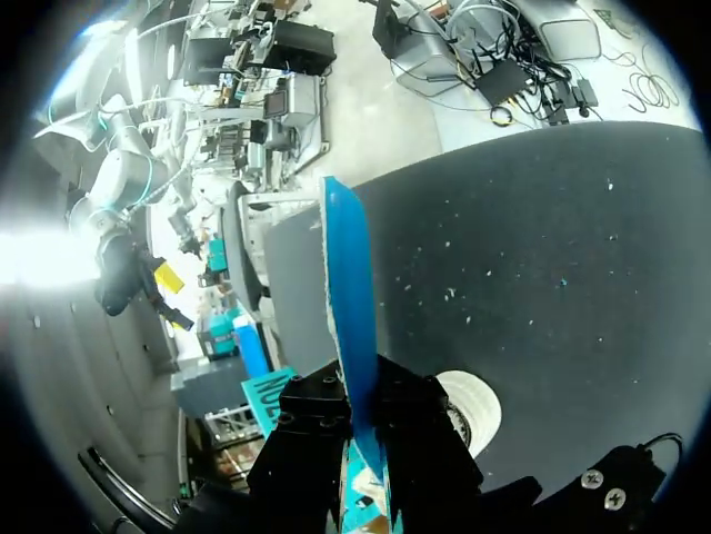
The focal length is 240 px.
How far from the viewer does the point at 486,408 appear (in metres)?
0.140

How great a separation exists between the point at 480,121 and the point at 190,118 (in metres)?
1.913

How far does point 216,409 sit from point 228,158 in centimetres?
333.4

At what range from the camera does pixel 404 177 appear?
0.613 feet

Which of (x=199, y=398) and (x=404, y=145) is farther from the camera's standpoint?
(x=199, y=398)

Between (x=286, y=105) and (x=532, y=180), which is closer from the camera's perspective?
(x=532, y=180)

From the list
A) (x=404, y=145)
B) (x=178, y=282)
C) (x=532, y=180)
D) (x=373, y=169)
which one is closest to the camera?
(x=532, y=180)

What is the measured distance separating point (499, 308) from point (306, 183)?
6.734 feet

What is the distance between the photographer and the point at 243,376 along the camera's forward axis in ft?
4.861

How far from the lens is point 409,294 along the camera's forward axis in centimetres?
20.7

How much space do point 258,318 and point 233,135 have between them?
3212 millimetres

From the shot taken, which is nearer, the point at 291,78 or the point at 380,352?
the point at 380,352

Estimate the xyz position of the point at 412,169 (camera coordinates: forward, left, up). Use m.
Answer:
(0.179, -0.041, 0.087)

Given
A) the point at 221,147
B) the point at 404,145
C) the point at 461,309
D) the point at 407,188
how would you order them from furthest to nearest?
the point at 221,147 → the point at 404,145 → the point at 407,188 → the point at 461,309

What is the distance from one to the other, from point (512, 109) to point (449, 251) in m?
0.774

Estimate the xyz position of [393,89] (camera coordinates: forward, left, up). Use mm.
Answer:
(974, -167, 1001)

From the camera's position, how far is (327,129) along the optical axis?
4.999 feet

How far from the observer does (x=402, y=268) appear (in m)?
0.209

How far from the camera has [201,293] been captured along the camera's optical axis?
178.05 inches

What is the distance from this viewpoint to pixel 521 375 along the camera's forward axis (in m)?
0.129

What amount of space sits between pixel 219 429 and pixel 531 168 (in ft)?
15.322

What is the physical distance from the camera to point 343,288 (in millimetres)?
75

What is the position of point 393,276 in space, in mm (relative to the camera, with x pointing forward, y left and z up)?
(221, -29, -2)
